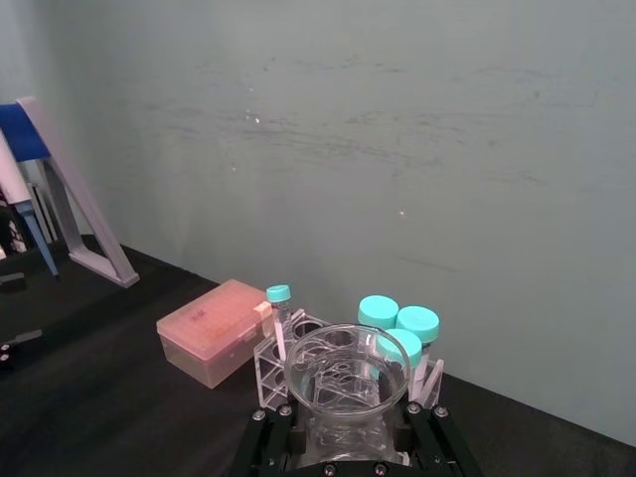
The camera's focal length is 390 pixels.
Estimate depth: the spot at 493,164.
Options: 13.1 inches | 22.7 inches | 39.3 inches
22.7 inches
What's the distance from my viewpoint to the spot at 348,201?
Options: 61.1 inches | 29.2 inches | 13.9 inches | 128.1 inches
29.2 inches
Could you estimate how far the spot at 569,111 is from the camera?
Options: 12.9 inches | 30.3 inches | 46.5 inches | 19.8 inches
19.8 inches
Looking at this photo, would you say the spot at 124,74 is nearer to the camera than the spot at 461,295?
Options: Yes | No
No
How far from the camera would you say the spot at 442,415 is?
Options: 20.2 inches | 2.6 inches | 10.1 inches | 5.1 inches
5.1 inches
Could you work out the distance between the spot at 493,164 and the spot at 569,111?
Options: 2.3 inches | 4.5 inches | 8.8 inches | 1.2 inches
4.5 inches
From the camera, how far is the spot at 206,459?
Options: 8.7 inches | 13.5 inches | 5.6 inches
13.5 inches
